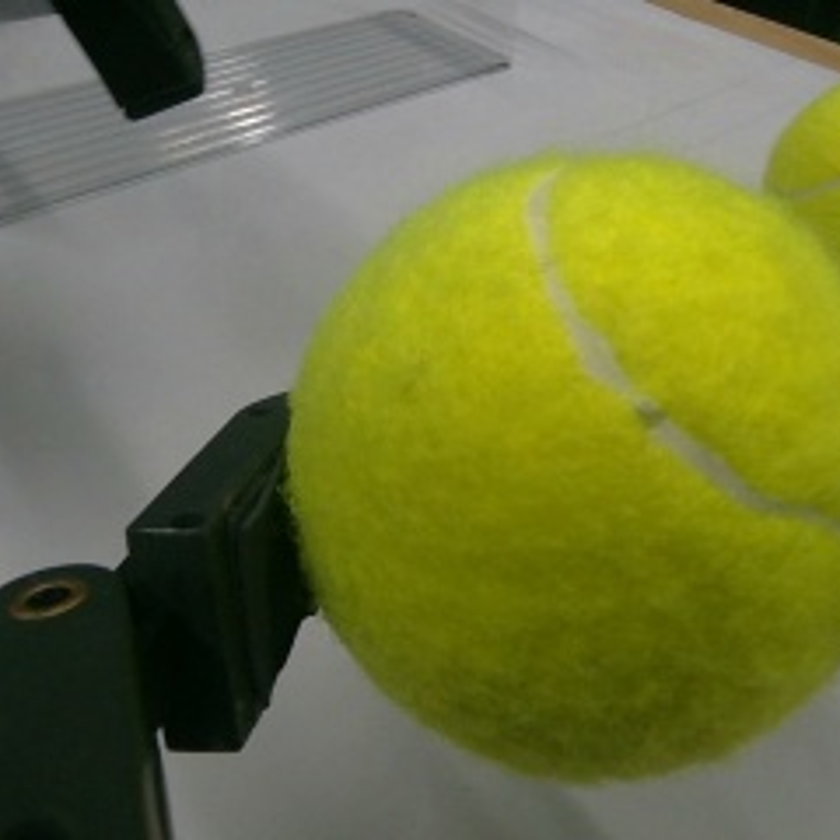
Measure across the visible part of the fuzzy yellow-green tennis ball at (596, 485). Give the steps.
Physical span ≈ 4.9 cm
Edges: (596, 155), (596, 778)
Apparent span = 778 - 155 = 623 px
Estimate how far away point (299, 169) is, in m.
0.291
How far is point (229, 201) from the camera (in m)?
0.274
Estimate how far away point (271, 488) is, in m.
0.075
